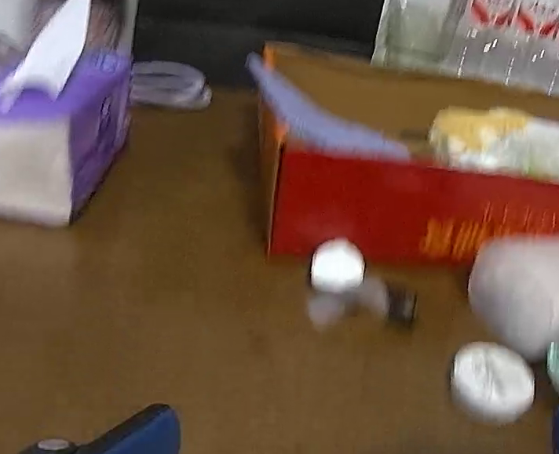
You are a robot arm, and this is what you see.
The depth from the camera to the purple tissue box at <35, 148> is thirty-two centimetres.
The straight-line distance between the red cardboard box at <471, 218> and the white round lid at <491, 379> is eleven centimetres.
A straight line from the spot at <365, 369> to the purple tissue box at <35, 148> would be twenty-two centimetres long.
